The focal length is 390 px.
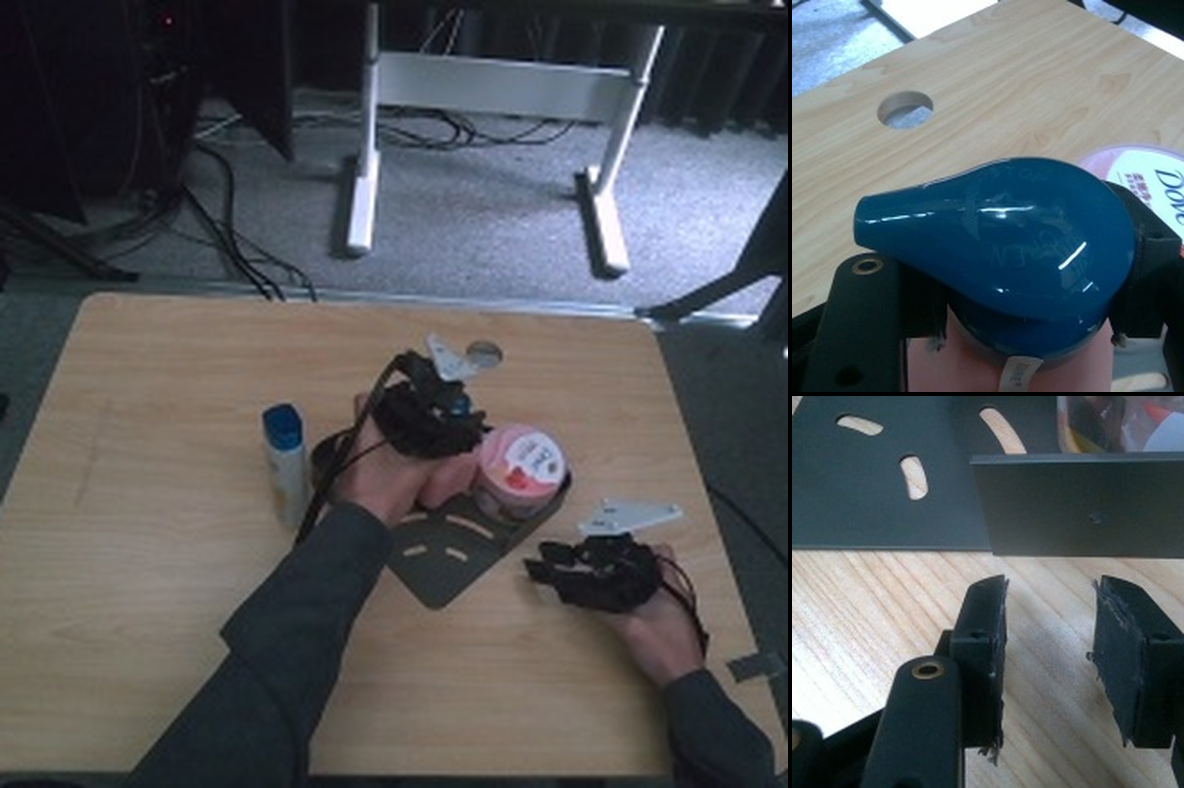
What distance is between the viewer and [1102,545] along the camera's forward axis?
0.117 metres

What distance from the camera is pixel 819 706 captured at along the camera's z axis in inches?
4.53

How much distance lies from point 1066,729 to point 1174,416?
8.0 cm

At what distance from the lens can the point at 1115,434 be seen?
100 mm

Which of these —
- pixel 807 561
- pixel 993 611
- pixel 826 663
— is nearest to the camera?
pixel 993 611

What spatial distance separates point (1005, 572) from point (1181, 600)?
0.179 ft

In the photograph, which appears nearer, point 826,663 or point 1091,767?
point 1091,767

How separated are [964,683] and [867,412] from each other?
151 millimetres

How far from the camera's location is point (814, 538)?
14.6cm

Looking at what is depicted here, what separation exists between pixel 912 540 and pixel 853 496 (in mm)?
35

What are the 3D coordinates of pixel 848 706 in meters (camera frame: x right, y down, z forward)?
(-0.040, 0.033, 0.114)

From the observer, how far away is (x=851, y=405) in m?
0.183

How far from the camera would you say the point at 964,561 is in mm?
132

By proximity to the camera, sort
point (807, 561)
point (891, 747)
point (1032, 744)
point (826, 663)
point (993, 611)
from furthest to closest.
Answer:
point (807, 561) → point (826, 663) → point (1032, 744) → point (993, 611) → point (891, 747)

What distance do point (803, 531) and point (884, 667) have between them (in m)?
0.066

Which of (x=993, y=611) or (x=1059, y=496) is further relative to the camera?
(x=1059, y=496)

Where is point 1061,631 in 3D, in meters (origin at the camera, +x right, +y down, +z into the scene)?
(0.022, 0.012, 0.114)

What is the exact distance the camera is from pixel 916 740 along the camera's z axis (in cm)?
5.5

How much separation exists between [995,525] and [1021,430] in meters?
0.063

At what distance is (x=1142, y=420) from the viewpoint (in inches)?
3.56

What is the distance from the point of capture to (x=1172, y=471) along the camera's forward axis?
3.49 inches

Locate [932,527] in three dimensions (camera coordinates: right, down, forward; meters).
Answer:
(-0.019, -0.023, 0.139)

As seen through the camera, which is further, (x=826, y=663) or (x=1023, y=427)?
(x=1023, y=427)
